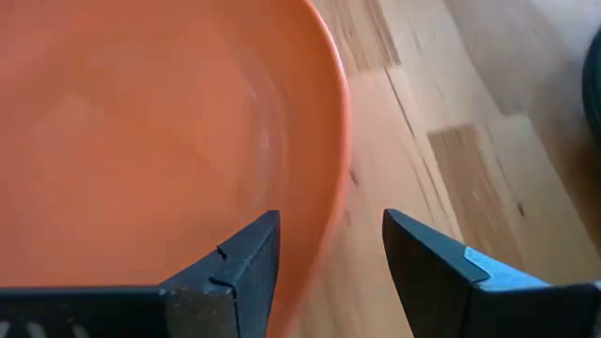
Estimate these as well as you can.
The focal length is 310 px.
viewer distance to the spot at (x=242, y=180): 0.139m
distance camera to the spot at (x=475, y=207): 0.117m
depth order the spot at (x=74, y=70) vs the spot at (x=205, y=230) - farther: The spot at (x=74, y=70)
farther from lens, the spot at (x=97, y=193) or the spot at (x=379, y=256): The spot at (x=97, y=193)
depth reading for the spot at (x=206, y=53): 0.163m
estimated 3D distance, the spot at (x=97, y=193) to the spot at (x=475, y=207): 0.168m
